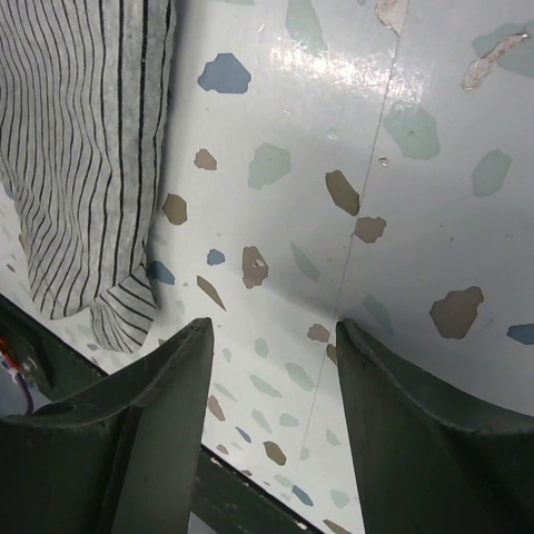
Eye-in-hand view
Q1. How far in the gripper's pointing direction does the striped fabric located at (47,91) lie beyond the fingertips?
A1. 0.084m

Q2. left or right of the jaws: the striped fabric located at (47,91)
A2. Left

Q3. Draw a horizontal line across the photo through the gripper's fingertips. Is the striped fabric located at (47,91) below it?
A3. No

